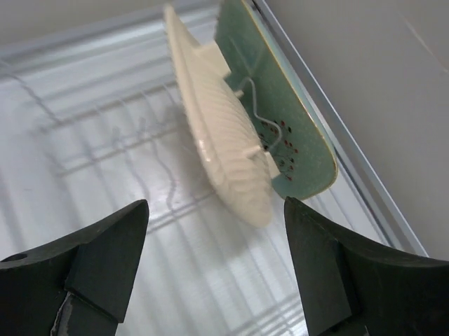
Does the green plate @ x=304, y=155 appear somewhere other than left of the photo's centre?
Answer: Yes.
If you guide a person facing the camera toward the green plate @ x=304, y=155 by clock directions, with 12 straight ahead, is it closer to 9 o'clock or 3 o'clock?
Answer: 9 o'clock.
